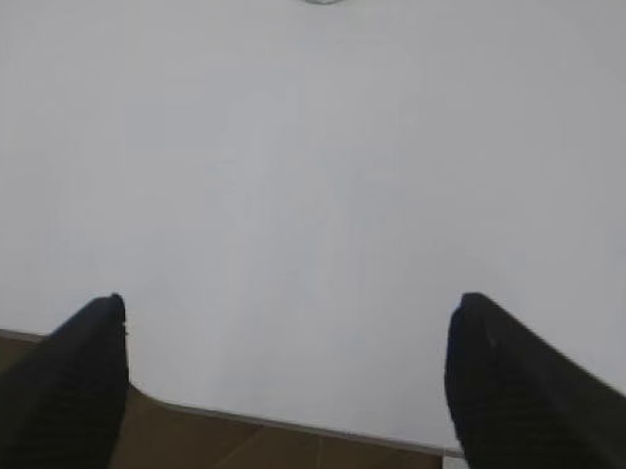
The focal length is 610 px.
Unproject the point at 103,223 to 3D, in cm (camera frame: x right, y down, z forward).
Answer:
(-13.1, -0.7, 38.0)

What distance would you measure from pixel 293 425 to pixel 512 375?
0.817 feet

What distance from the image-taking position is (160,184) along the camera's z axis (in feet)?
1.288

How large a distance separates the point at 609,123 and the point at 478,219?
11.8 cm

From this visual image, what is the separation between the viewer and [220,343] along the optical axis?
1.128ft

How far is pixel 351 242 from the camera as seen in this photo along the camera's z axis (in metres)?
0.372

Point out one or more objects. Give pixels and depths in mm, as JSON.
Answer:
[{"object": "brown floor", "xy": [262, 459], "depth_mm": 1026}]

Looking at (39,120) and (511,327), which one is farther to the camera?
(39,120)

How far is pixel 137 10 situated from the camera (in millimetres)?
467

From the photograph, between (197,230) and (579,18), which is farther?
(579,18)

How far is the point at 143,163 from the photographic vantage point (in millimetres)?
400

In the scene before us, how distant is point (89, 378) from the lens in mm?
99

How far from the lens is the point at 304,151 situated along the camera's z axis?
0.403m

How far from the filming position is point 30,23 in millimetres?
462

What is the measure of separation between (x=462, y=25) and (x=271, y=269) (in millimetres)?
240

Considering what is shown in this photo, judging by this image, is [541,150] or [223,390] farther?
[541,150]

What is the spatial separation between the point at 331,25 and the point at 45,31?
22.0 centimetres

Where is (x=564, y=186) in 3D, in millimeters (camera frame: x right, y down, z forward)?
(155, -30, 388)
